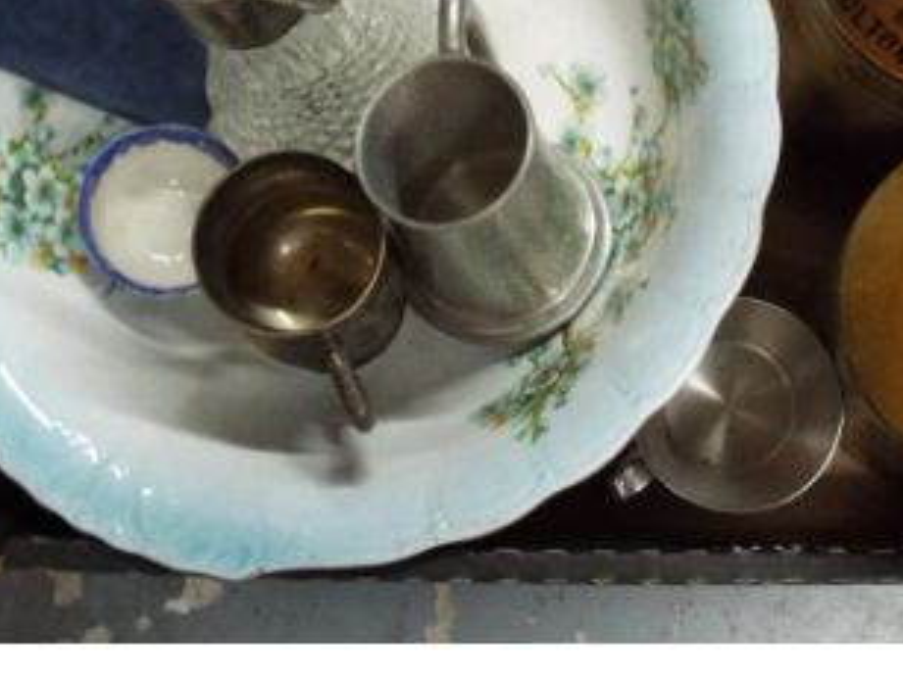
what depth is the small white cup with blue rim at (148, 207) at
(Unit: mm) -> Close to 828 millimetres.
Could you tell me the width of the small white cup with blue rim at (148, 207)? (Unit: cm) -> Approximately 7.1 centimetres.
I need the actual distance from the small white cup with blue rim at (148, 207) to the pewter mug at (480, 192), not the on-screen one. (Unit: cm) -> Somewhere around 17.3 centimetres.
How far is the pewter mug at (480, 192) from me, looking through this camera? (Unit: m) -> That's 0.733 metres.
